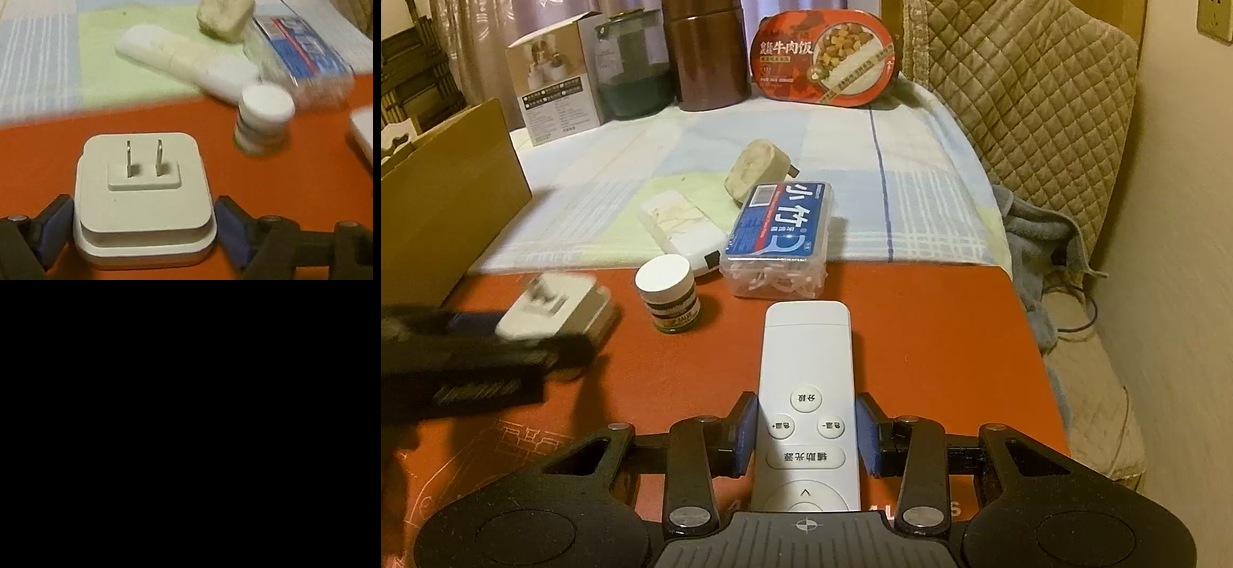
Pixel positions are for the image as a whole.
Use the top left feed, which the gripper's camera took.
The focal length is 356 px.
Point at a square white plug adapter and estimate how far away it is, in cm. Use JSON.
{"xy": [143, 194], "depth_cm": 13.9}
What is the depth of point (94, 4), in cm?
32.6
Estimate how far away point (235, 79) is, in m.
0.23
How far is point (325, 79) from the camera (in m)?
0.21
